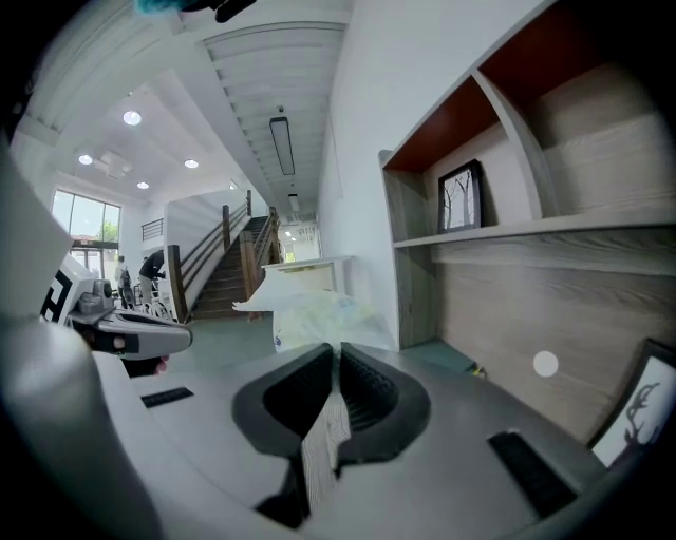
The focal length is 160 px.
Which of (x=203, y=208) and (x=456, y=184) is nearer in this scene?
(x=456, y=184)

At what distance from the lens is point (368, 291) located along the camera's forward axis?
1038 millimetres

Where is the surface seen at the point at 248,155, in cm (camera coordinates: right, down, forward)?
(-142.0, -179.3, 204.4)

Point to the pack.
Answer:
(315, 314)

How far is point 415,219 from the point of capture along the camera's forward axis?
389mm

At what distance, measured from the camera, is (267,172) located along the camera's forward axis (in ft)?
9.105

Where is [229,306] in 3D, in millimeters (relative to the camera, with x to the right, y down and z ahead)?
(-1870, 679, 2419)

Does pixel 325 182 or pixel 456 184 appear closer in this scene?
pixel 456 184

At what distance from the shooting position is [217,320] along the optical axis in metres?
2.297

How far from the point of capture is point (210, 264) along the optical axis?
10.316ft

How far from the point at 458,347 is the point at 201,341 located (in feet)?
8.642

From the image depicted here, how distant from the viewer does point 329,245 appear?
2.599m

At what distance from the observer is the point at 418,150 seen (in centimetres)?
28.3

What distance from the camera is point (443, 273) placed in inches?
14.91

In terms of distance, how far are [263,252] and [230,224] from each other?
2313mm

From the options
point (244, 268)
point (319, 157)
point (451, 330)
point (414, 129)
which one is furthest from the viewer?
point (319, 157)

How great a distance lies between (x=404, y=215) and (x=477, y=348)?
37.2 cm

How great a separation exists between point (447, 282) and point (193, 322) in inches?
139.06
